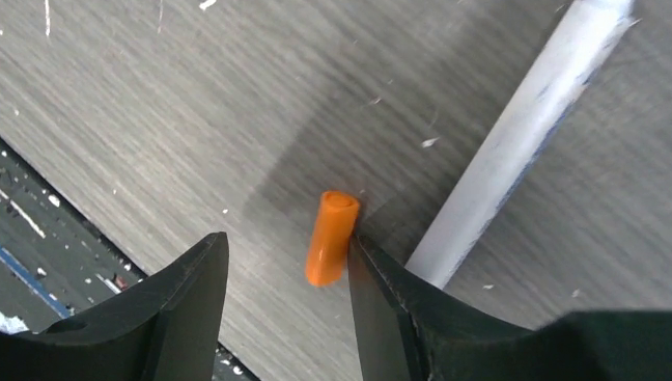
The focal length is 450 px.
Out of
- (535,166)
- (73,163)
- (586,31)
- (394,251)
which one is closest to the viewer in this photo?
(586,31)

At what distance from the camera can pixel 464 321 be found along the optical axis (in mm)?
78

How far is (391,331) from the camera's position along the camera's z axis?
83 millimetres

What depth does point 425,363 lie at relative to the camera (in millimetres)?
64

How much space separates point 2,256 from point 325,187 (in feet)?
0.62

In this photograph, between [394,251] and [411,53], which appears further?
[394,251]

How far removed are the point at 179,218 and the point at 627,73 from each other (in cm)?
14.8

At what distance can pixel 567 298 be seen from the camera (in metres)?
0.14

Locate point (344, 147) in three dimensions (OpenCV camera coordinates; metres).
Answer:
(0.002, -0.013, 0.139)

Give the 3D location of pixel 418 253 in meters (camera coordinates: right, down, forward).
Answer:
(0.025, 0.019, 0.141)

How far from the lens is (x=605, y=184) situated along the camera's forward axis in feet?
0.40

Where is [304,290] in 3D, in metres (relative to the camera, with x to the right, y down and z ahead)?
(-0.012, 0.037, 0.166)

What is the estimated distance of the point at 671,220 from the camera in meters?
0.12

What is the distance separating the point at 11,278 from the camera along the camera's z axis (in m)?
0.22

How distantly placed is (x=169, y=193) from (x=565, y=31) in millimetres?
137

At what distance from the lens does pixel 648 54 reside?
4.24 inches

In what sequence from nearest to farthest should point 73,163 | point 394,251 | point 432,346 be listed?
point 432,346 < point 394,251 < point 73,163

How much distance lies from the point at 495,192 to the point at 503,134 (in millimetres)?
15

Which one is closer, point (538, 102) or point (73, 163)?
point (538, 102)

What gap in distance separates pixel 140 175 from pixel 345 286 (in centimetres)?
9.0

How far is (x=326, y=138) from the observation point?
14.0 cm

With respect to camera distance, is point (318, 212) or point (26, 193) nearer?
point (318, 212)

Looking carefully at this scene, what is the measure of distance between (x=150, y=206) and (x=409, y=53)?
115 mm
